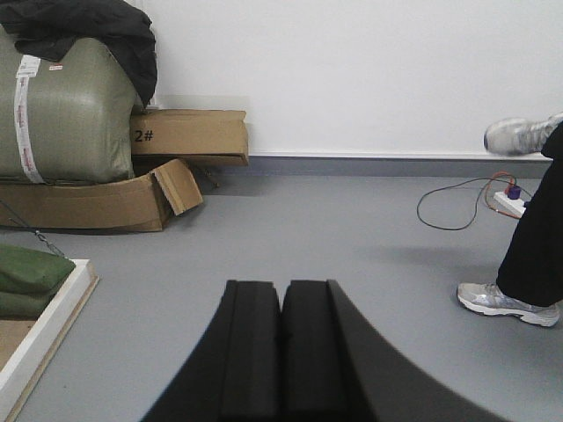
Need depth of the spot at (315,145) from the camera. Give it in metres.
2.21 metres
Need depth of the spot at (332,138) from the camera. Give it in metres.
2.18 metres
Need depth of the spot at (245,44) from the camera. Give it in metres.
1.96 metres
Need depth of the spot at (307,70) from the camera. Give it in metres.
2.00 metres
